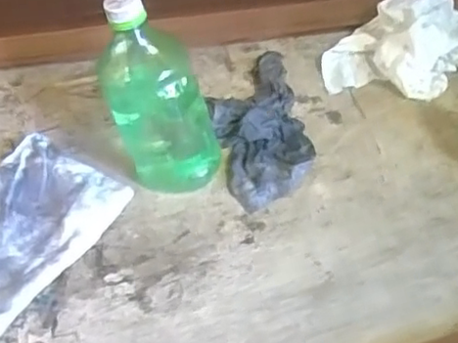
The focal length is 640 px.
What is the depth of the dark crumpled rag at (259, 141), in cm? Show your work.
Edges: (255, 59), (299, 183)
Physical size ≈ 14.0 cm
Apparent size = sqrt((299 - 255)^2 + (183 - 59)^2) = 132 px
Depth = focal length * physical size / apparent size = 640 * 14.0 / 132 = 67.9 cm
